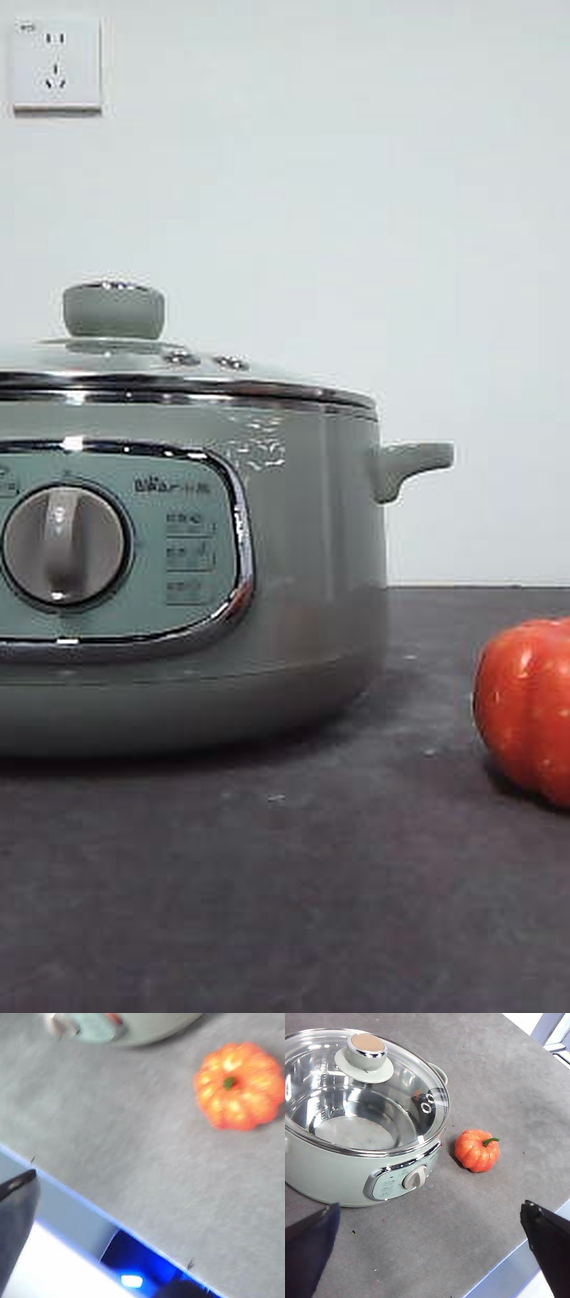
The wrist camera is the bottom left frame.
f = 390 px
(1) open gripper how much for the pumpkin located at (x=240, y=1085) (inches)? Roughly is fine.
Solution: 3 inches.
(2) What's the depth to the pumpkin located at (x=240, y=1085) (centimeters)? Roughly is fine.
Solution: 34 centimeters.
